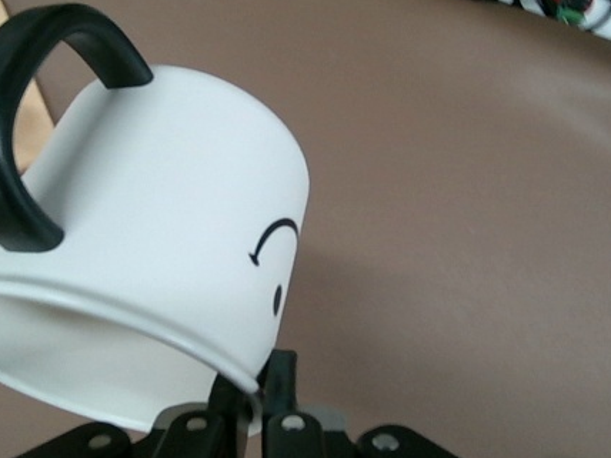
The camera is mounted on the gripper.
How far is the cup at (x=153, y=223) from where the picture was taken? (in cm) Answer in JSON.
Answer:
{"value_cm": 13.1}
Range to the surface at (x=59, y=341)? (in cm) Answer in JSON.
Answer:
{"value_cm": 18.9}
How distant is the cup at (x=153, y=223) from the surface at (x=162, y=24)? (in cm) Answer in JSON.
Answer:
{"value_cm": 41.6}
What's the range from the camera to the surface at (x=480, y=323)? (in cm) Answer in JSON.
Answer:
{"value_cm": 52.8}
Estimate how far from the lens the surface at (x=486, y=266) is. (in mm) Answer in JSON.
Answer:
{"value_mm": 533}
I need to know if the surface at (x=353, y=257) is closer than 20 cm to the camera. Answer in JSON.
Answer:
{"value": false}
